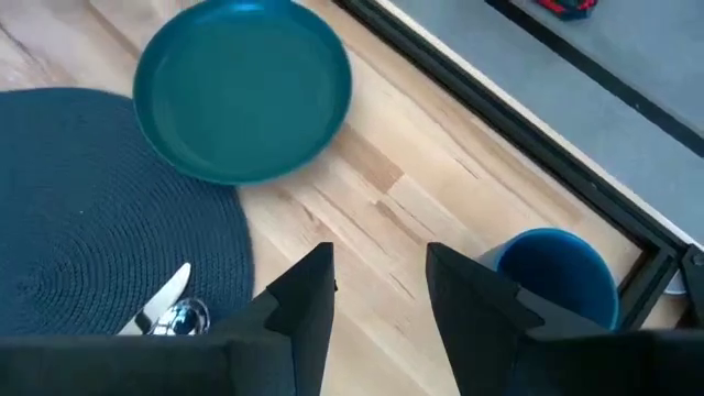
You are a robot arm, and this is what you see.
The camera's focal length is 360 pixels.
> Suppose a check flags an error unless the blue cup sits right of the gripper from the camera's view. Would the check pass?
Yes.
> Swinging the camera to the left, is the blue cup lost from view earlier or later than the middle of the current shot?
Earlier.
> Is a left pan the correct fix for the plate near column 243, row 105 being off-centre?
Yes.
